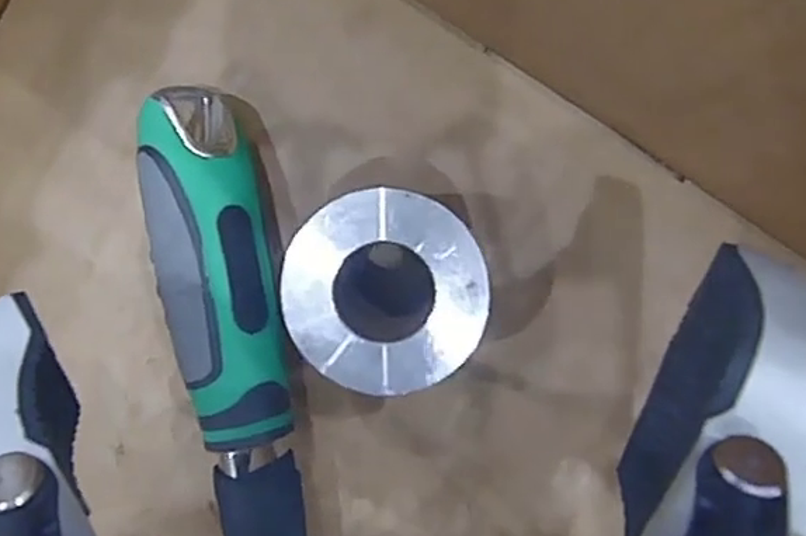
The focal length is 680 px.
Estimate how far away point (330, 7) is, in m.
0.176
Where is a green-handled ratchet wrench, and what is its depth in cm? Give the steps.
Pixel: (198, 164)
Opposite edges: (189, 394), (288, 379)
Apparent size = √((288 − 189)² + (394 − 379)²) = 100 px
True size ≈ 2.2 cm
Depth = focal length × true size ÷ apparent size = 680 × 2.2 ÷ 100 = 15.0 cm
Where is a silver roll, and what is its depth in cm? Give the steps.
Pixel: (361, 307)
Opposite edges: (281, 291), (489, 291)
Apparent size = 489 − 281 = 208 px
True size ≈ 3.9 cm
Depth = focal length × true size ÷ apparent size = 680 × 3.9 ÷ 208 = 12.8 cm
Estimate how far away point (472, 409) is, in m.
0.176
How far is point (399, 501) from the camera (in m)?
0.179
